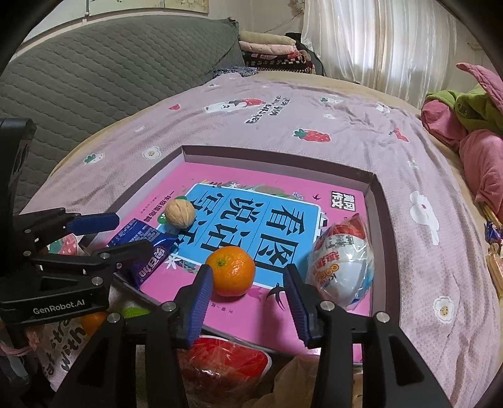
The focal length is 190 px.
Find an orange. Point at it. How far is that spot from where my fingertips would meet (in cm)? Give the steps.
Where the fingertips would meet: at (251, 272), depth ≈ 12.9 cm
Orange: at (233, 266), depth ≈ 13.1 cm
Forward = object depth - fingertip depth = 13.1 - 12.9 = 0.2 cm
Right of the fingertips ≈ -1.3 cm
Down from the fingertips ≈ -0.4 cm
Distance = √(forward² + right² + down²) = √(0.2² + (-1.3)² + (-0.4)²) = 1.4 cm
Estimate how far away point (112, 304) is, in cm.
14.3
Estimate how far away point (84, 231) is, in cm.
13.2
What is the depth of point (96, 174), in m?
0.306
